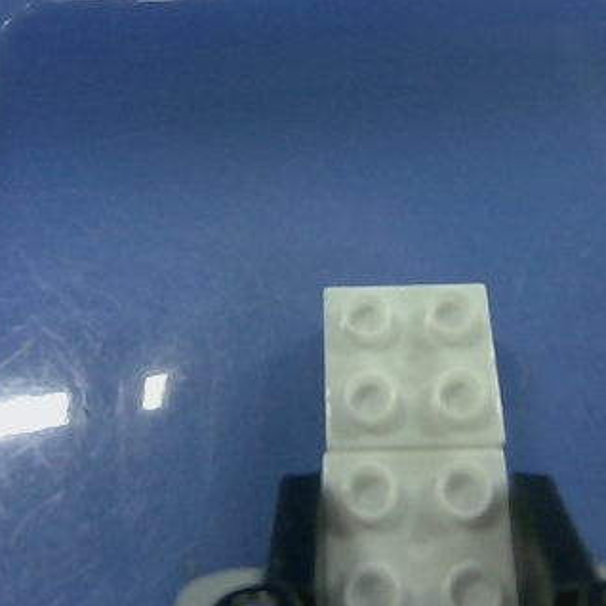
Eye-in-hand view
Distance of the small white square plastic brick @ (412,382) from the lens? 16.1cm
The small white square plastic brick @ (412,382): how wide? 3.1cm
